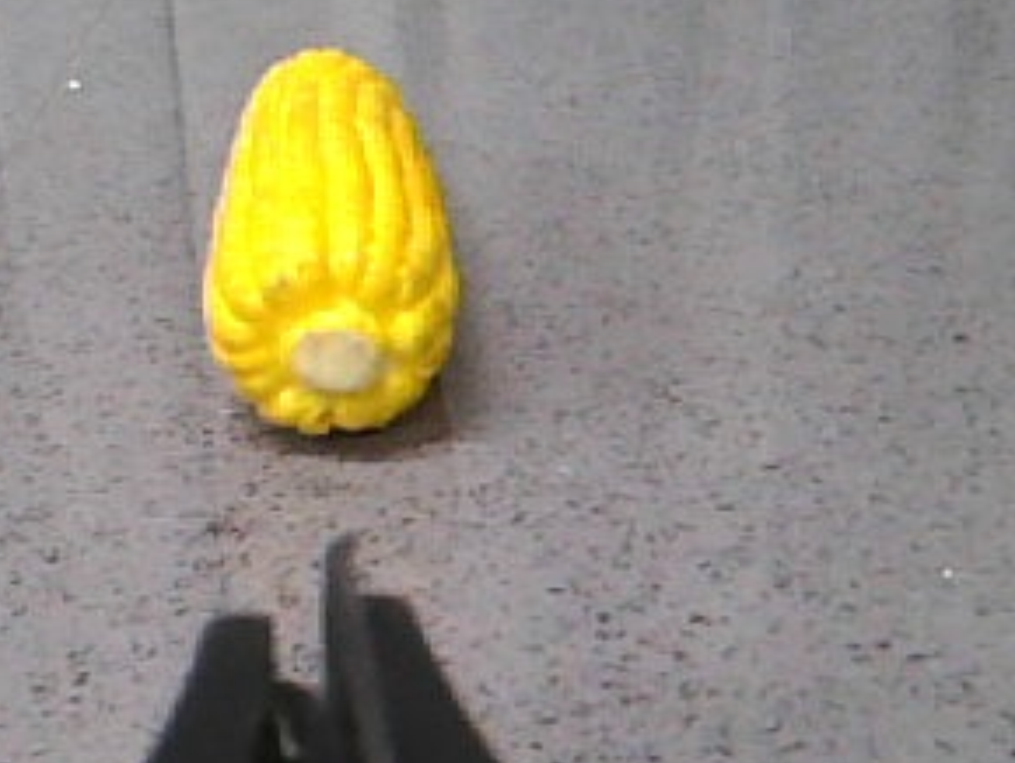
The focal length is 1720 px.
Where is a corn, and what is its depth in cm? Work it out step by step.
Position in the image: (334, 288)
Edge pixels: (211, 241), (449, 241)
Span in pixels = 449 - 211 = 238 px
Physical span ~ 4.9 cm
Distance from the camera = focal length * physical span / span in pixels = 1720 * 4.9 / 238 = 35.4 cm
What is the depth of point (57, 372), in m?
0.380
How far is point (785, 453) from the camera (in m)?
0.329
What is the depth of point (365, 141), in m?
0.375
